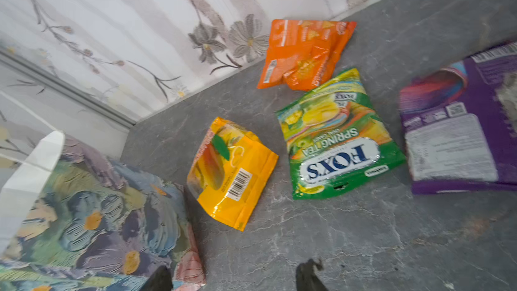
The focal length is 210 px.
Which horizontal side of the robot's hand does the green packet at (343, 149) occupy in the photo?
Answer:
right
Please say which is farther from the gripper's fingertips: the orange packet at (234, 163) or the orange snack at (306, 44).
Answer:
orange snack
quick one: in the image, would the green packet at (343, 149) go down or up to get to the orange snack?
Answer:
up
